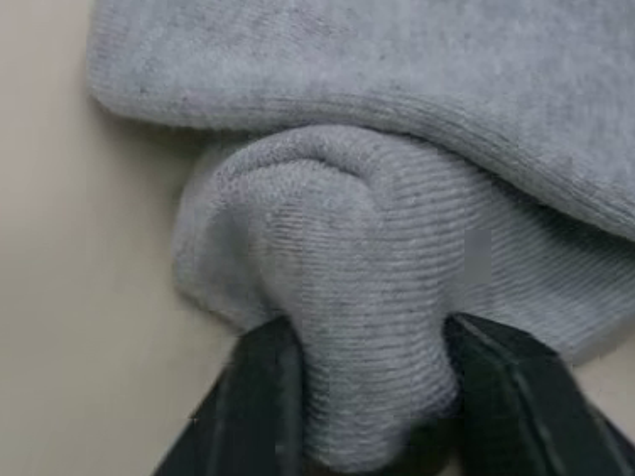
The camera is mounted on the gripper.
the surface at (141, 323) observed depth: 9.8 centimetres
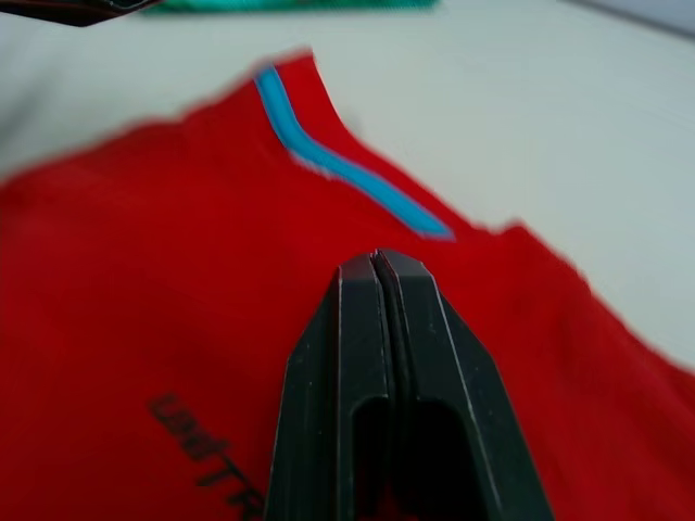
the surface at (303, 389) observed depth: 5.9 centimetres
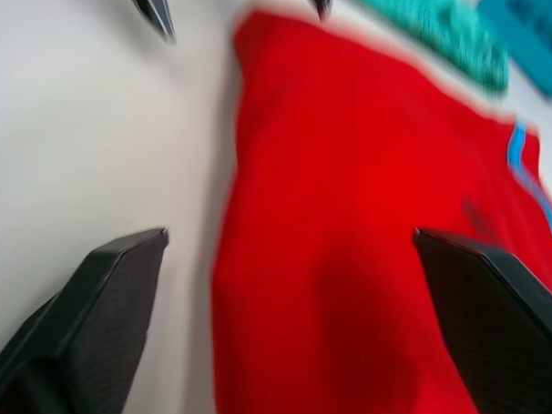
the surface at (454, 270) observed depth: 8.1 centimetres
